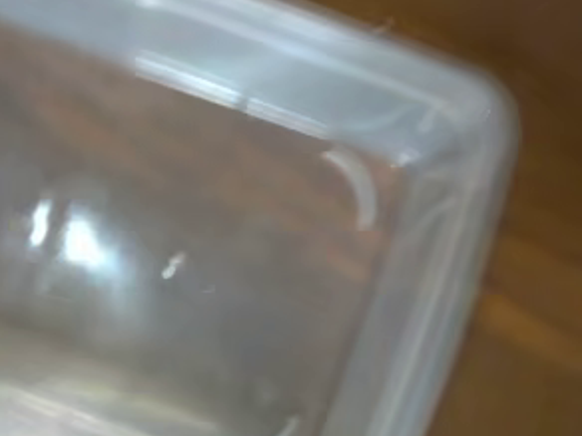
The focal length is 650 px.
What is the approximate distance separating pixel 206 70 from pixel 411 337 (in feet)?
0.495

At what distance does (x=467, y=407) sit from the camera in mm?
289

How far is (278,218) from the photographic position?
0.955 ft

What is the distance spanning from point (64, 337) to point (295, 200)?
0.123m

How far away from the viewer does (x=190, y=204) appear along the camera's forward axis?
0.954 feet

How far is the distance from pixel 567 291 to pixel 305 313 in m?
0.116

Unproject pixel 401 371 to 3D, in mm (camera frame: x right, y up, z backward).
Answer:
(49, -69, -289)

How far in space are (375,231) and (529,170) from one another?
0.240 ft

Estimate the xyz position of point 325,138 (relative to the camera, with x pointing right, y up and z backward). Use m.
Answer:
(0.015, 0.035, -0.294)

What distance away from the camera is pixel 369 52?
0.296 metres

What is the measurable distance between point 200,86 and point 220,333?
4.39 inches

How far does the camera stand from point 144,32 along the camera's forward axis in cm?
29.5

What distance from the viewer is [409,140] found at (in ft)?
0.965

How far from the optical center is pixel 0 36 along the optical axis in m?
0.294

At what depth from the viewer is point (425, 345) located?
29.0cm

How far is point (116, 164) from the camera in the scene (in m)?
0.291

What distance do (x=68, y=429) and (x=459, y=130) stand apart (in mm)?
223

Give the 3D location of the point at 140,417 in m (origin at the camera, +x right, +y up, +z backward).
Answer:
(-0.069, -0.091, -0.287)
